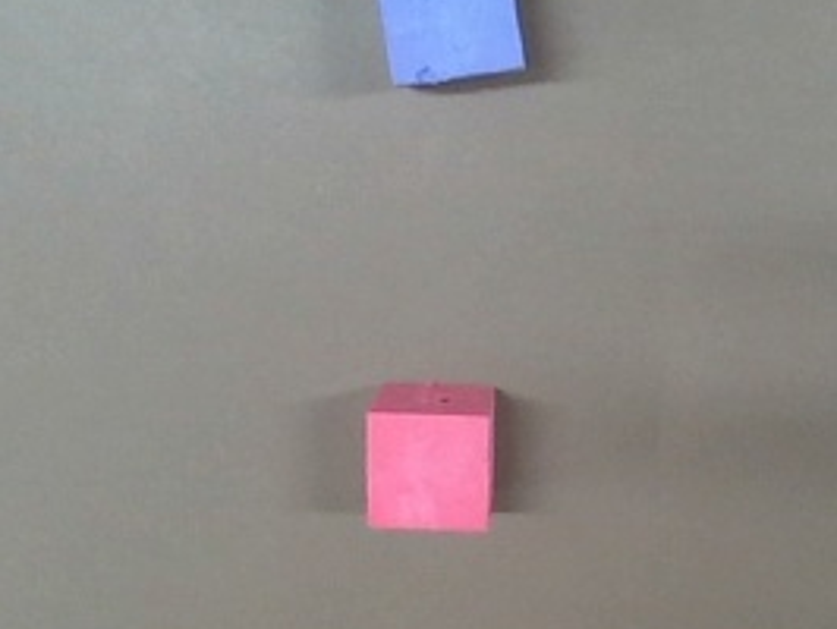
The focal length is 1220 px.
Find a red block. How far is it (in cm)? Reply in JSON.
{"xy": [429, 435], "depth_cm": 59.4}
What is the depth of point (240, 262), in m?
0.636
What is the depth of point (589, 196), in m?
0.626
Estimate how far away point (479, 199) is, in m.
0.627
